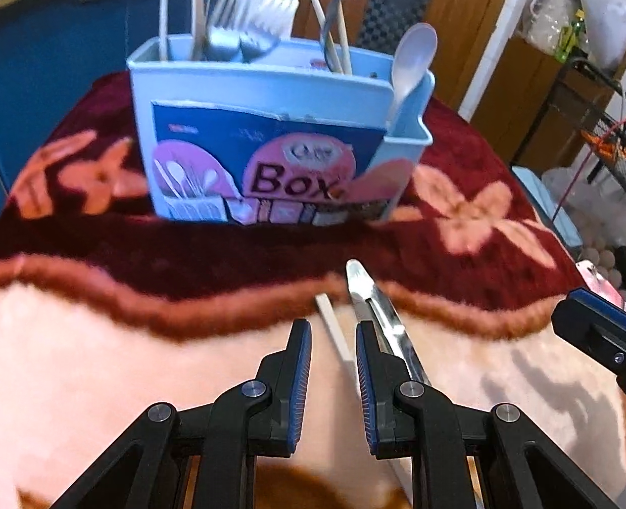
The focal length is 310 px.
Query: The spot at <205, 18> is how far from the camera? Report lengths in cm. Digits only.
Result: 14.4
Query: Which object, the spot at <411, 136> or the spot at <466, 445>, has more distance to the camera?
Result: spot at <411, 136>
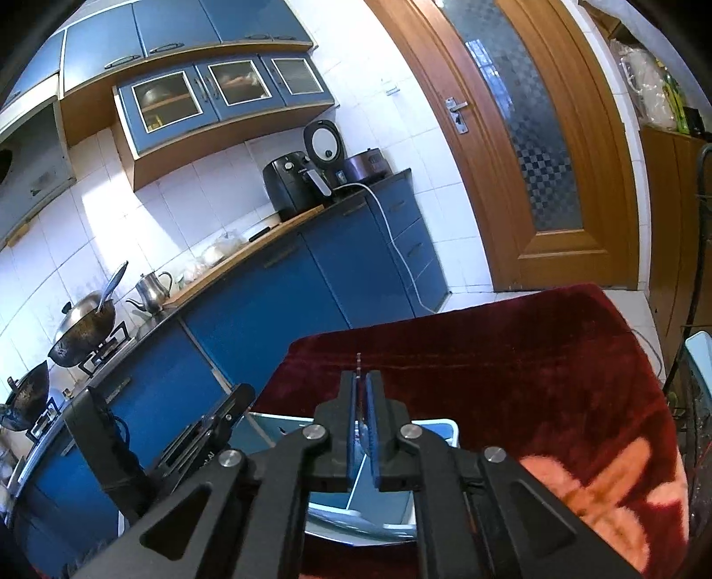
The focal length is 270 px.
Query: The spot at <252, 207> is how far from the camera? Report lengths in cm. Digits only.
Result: 123.1
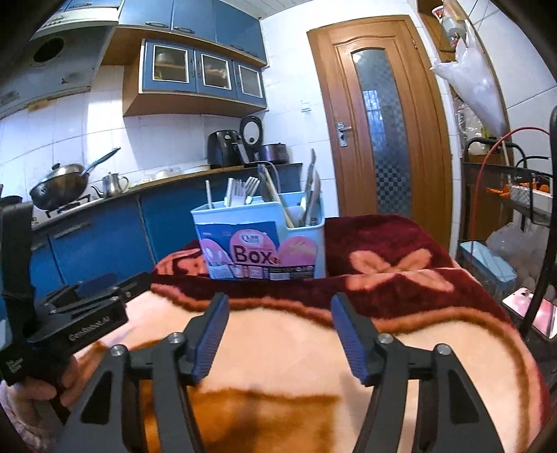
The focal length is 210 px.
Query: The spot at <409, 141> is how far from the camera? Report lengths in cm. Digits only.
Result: 109.8
